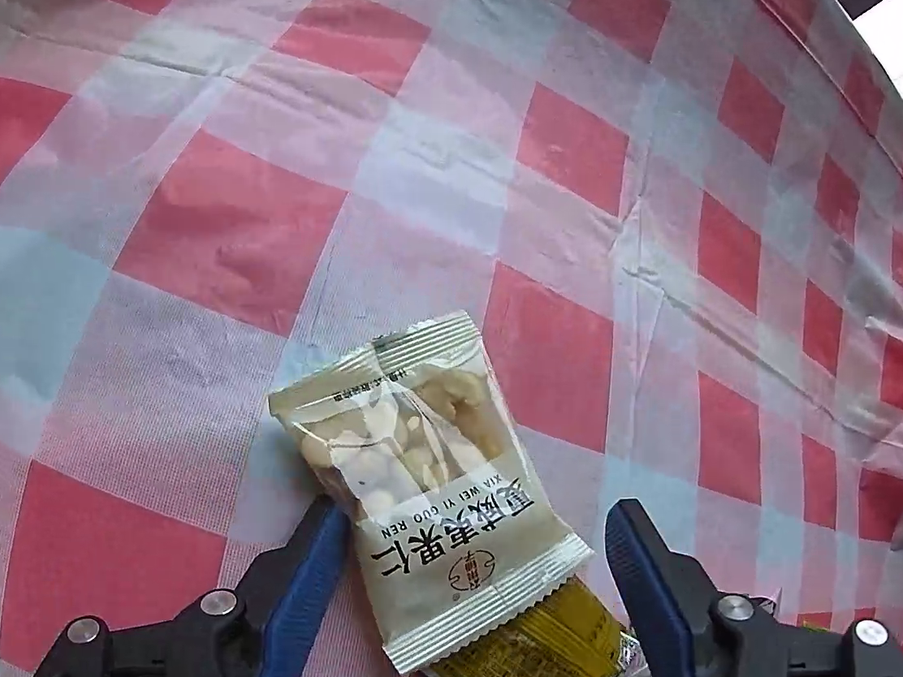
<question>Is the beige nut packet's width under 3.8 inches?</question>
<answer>Yes</answer>
